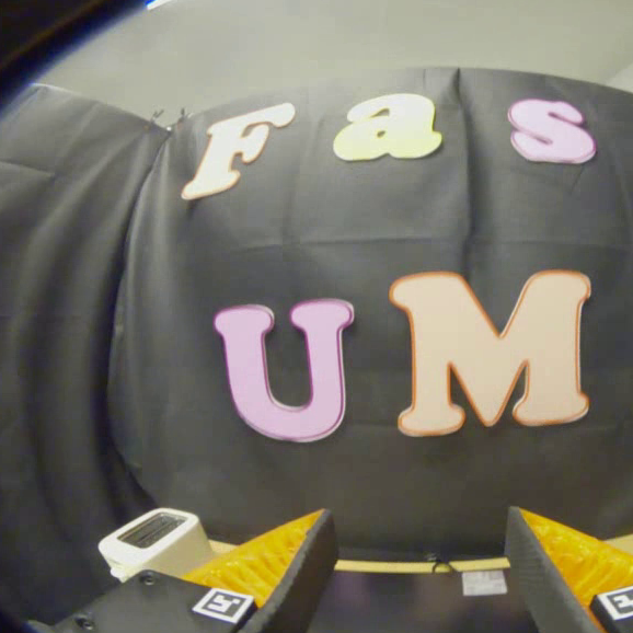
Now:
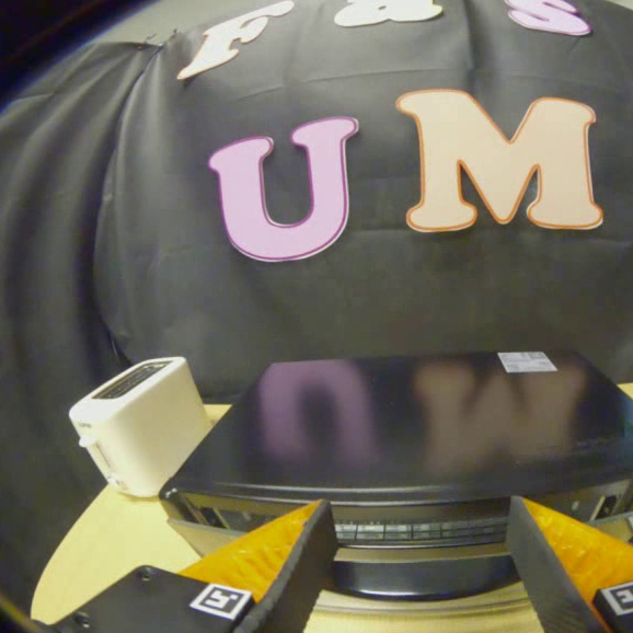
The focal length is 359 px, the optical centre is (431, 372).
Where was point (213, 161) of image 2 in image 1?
[218, 322]
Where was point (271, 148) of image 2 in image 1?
[271, 324]
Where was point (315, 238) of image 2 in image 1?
[315, 426]
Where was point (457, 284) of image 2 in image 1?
[445, 474]
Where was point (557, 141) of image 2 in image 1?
[549, 329]
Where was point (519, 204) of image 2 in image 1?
[506, 404]
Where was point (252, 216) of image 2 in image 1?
[256, 391]
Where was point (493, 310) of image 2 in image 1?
[479, 495]
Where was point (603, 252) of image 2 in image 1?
[589, 435]
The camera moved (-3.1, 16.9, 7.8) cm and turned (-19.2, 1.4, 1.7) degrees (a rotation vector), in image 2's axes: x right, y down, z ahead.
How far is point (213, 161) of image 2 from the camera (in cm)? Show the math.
Match in image 1: (218, 322)
Lens distortion: too large to triangulate
Depth by eye ~ 48.3 cm
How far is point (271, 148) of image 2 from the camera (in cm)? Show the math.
Match in image 1: (271, 324)
Lens distortion: too large to triangulate
Depth by eye ~ 48.1 cm
